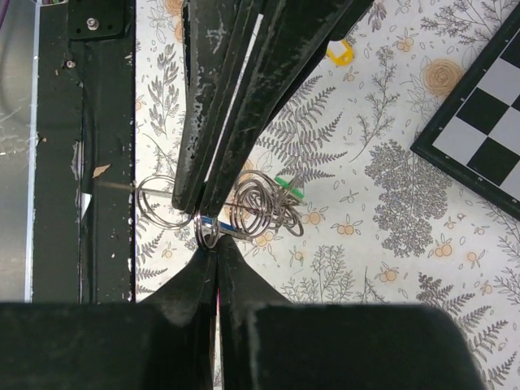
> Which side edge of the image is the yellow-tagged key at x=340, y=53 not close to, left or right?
left
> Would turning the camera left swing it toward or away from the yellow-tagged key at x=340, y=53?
away from
